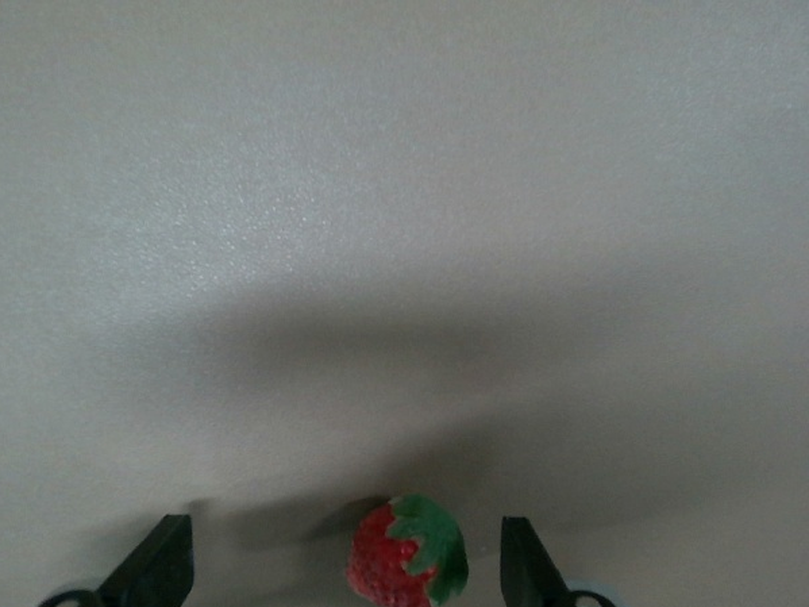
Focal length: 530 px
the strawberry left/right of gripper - right
